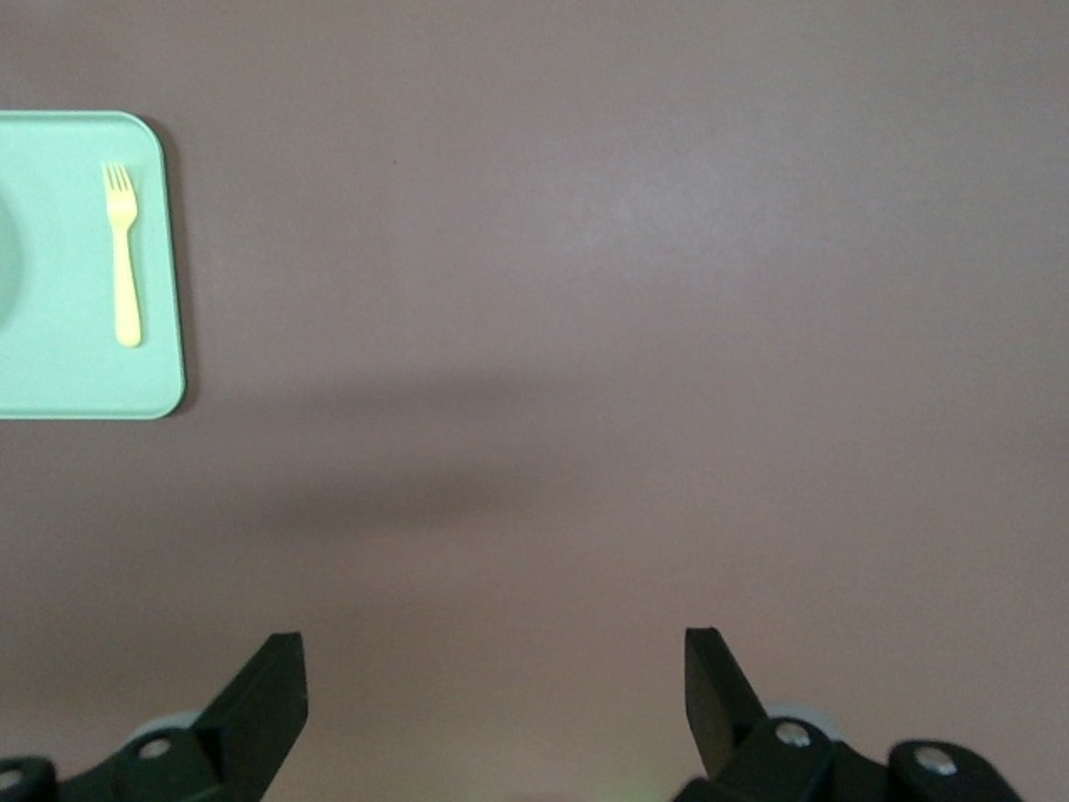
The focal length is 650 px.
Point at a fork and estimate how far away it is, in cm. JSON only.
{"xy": [121, 196], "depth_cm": 55.5}
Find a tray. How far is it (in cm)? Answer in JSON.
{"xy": [64, 368], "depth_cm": 58.8}
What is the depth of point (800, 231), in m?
0.55
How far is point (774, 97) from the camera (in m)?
0.53
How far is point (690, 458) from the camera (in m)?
0.59
